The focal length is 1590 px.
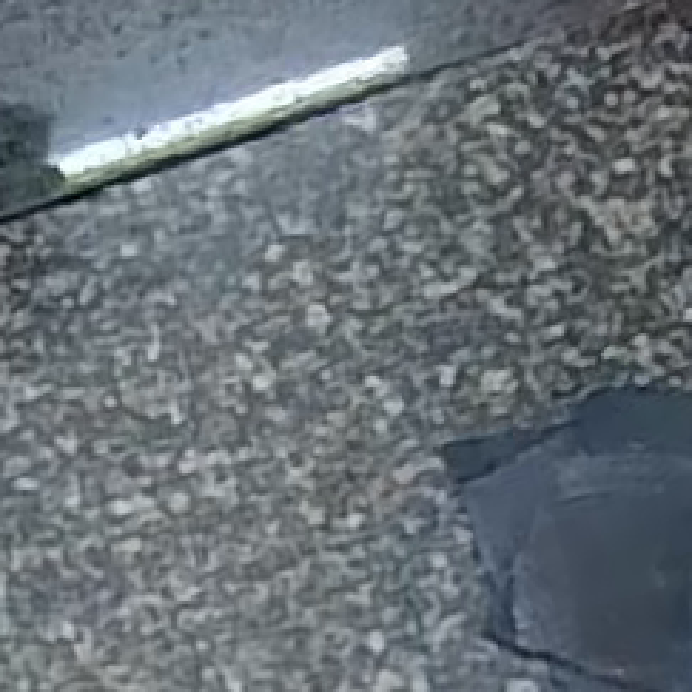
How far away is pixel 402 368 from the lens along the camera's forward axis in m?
0.41

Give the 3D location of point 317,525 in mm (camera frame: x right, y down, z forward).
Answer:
(-7, 42, 381)

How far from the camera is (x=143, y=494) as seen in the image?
38.7 centimetres

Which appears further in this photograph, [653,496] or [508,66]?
[508,66]

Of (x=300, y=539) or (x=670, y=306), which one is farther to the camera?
(x=670, y=306)

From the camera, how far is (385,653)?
1.188 ft

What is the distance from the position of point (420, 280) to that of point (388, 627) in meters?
0.10

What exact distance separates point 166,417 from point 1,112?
12.4 cm

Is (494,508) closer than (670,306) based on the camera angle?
Yes

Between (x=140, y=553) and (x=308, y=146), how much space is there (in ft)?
0.45

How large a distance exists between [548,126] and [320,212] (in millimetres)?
74

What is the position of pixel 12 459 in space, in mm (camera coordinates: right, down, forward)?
(-82, 28, 392)

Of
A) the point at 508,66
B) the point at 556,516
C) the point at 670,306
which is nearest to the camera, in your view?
the point at 556,516

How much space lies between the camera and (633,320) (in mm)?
418

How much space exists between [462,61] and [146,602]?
7.79 inches

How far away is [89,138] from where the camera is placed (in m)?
0.46

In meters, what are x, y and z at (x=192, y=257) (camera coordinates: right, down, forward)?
(-0.041, -0.024, 0.428)

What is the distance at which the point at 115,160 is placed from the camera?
45.5 cm

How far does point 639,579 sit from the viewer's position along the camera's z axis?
365mm

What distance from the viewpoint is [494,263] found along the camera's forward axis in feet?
1.41

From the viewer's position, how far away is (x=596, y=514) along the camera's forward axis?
376 millimetres

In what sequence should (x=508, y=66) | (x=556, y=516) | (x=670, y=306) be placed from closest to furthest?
(x=556, y=516)
(x=670, y=306)
(x=508, y=66)
